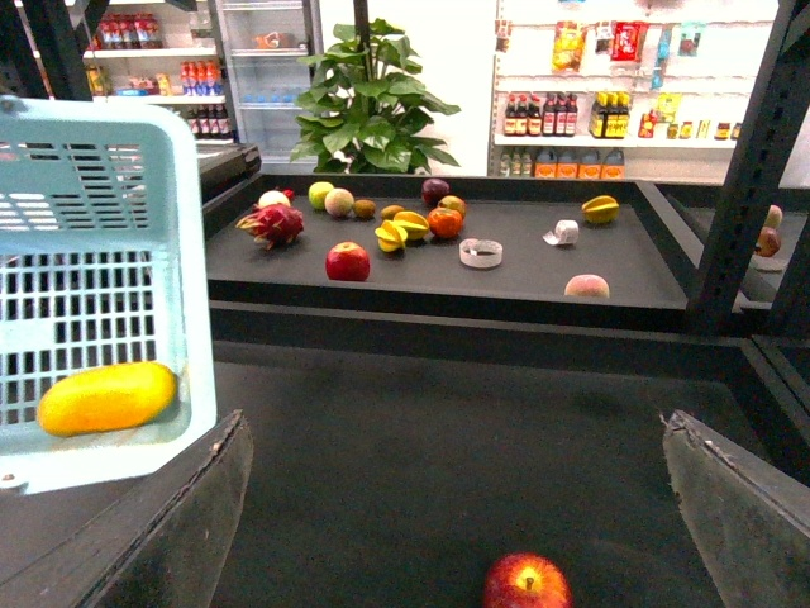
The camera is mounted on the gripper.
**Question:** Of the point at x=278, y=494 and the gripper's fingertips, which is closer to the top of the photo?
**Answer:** The gripper's fingertips.

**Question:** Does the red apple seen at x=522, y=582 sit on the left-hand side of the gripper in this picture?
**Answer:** No.

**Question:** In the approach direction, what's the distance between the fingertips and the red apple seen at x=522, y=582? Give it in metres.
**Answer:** Roughly 0.196 m.

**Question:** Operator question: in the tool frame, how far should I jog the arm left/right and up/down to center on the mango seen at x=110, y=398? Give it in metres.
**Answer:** Left by 0.271 m, down by 0.220 m.

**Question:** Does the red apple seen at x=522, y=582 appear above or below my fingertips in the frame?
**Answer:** Below.

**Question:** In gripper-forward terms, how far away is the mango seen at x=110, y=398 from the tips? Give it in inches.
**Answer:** Roughly 10.6 in.

